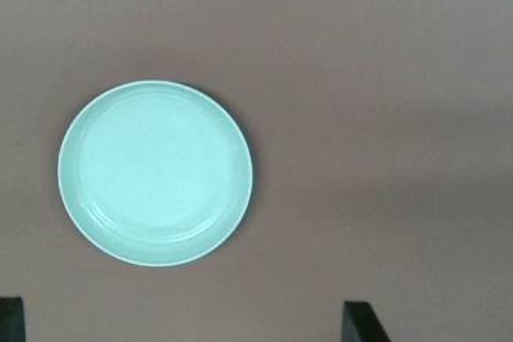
[request] Is the fingertip distance to the blue plate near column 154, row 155 shorter than 73 cm?
[reply] Yes
